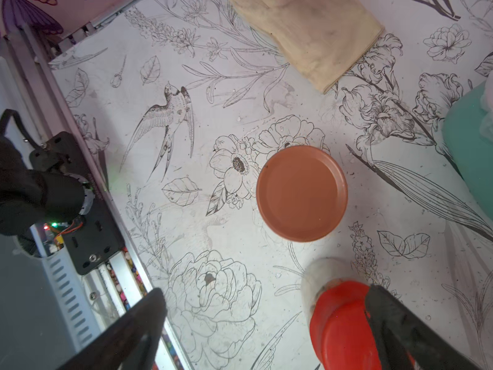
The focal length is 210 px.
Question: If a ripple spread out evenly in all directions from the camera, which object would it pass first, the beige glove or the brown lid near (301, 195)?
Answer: the brown lid

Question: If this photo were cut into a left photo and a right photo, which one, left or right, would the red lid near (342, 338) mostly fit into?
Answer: right

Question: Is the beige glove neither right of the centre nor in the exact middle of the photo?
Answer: no

